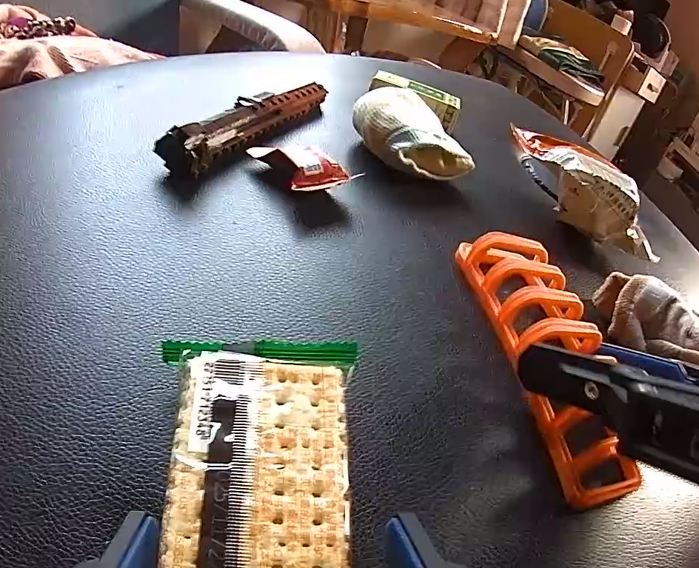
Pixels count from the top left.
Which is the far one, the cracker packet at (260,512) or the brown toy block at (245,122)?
Looks like the brown toy block.
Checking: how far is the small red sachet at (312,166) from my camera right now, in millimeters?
Estimated at 233 millimeters.
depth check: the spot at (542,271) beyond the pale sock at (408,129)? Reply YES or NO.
NO
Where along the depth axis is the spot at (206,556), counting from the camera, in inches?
3.5 inches from the camera.
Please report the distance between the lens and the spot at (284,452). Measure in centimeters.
Approximately 11.5 centimeters.
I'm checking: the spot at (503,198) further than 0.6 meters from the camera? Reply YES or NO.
NO
